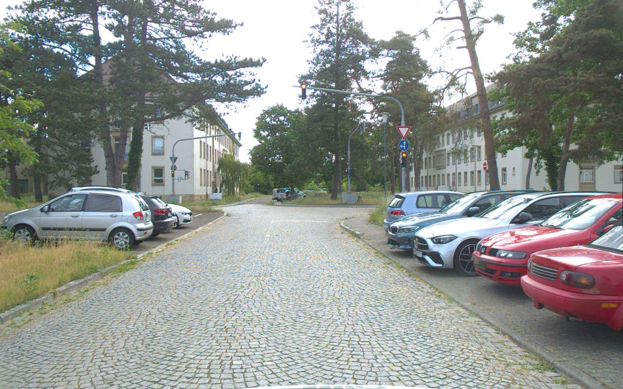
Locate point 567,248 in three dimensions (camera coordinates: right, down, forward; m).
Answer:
(2.91, 0.63, 6.07)

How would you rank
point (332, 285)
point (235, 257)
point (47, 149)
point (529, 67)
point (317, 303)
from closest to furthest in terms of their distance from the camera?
point (317, 303), point (332, 285), point (235, 257), point (529, 67), point (47, 149)

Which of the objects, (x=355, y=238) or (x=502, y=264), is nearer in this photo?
(x=502, y=264)

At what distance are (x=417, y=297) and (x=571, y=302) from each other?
8.77 ft

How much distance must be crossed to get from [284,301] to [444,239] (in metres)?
3.75

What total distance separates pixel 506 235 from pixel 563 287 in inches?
106

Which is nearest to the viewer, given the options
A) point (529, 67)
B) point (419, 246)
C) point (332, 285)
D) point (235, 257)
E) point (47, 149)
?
point (332, 285)

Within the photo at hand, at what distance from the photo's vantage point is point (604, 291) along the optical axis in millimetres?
5162

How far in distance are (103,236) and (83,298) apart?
6080mm

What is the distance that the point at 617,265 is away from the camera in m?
5.19

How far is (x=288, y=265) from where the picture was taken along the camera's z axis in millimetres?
10654

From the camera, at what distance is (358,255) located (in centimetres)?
1292

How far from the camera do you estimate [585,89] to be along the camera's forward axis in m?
14.5

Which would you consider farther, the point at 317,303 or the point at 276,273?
the point at 276,273

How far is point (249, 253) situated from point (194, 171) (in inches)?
2019

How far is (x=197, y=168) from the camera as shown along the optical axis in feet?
212

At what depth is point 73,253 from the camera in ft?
35.8

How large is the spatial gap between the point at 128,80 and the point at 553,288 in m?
32.7

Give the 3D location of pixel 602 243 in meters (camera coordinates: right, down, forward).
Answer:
(3.32, 0.58, 6.10)

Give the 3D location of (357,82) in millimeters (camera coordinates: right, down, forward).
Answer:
(4539, -11447, 57709)

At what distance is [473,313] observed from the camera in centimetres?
686

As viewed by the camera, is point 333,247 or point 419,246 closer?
point 419,246

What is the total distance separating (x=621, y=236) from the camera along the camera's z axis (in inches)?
247
